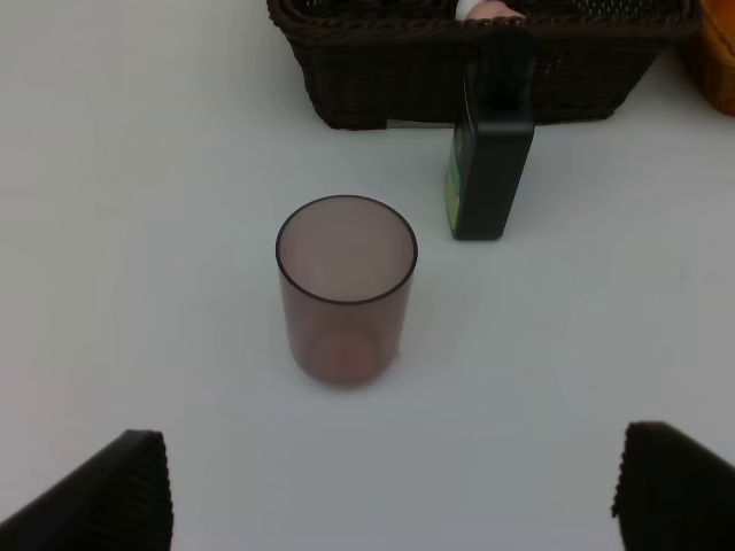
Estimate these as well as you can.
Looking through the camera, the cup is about 16.2 inches away.
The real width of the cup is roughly 2.6 inches.
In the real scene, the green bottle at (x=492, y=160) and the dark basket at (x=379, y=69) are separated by 4.9 inches, point to point.
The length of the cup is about 4.3 inches.
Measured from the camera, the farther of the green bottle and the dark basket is the dark basket.
